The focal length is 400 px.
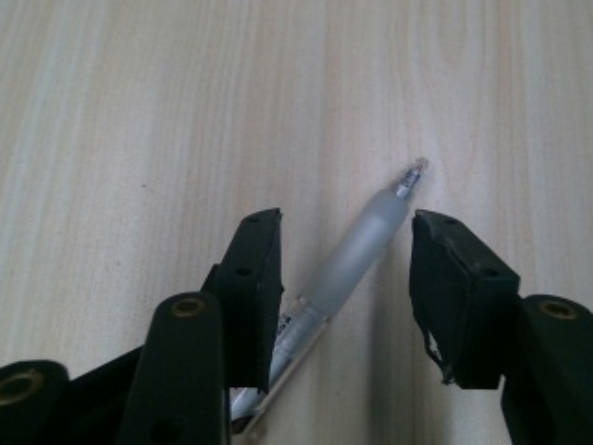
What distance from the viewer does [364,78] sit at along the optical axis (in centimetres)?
13.8

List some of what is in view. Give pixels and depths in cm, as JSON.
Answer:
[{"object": "pen", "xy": [356, 254], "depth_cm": 12.0}]

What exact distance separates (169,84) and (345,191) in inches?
2.88

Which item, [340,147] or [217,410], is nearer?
[217,410]

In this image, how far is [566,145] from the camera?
126 millimetres

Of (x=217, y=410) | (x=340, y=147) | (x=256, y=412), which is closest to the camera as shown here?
(x=217, y=410)

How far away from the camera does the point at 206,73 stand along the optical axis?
14.3 centimetres

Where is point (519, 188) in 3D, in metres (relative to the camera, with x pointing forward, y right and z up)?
(0.124, 0.071, 0.011)

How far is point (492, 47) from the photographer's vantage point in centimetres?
13.8

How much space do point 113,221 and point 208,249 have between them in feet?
0.11

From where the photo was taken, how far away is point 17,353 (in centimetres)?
12.1

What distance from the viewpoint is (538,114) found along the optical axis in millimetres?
130

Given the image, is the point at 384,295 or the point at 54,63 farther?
the point at 54,63

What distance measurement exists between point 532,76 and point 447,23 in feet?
0.12

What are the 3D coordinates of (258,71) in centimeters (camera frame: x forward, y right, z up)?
(14.2, -1.3, 5.3)

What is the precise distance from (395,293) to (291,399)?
0.139ft

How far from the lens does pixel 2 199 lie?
0.14 meters

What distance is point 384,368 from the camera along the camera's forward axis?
11.3cm
